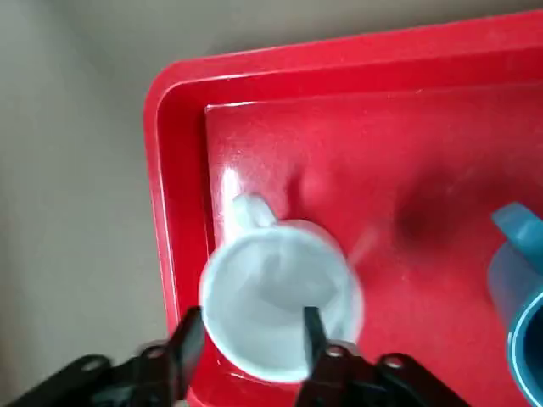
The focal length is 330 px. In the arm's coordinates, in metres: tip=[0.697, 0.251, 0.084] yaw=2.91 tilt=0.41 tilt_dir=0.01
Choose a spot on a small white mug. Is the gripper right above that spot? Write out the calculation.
Small white mug: at (280, 298)
Spot straight below the gripper: (289, 279)
Gap right in the image: about -0.005 m
Gap up in the image: about -0.013 m
Image right, in the arm's axes = (cos(yaw), sin(yaw)) = (cos(2.91), sin(2.91)) = (-0.973, 0.230)
Image up, in the arm's axes = (-sin(yaw), cos(yaw)) = (-0.230, -0.973)
Move = gap right * image right + gap up * image up = -0.005 * (-0.973, 0.230) + (-0.013) * (-0.230, -0.973) = (0.008, 0.011) m
Goal = tip + move = (0.697, 0.251) + (0.008, 0.011) = (0.705, 0.262) m
Distance to move = sqrt(0.008^2 + 0.011^2) = 0.014 m
Lined up (within 0.02 m)? 0.014 < 0.02, so yes
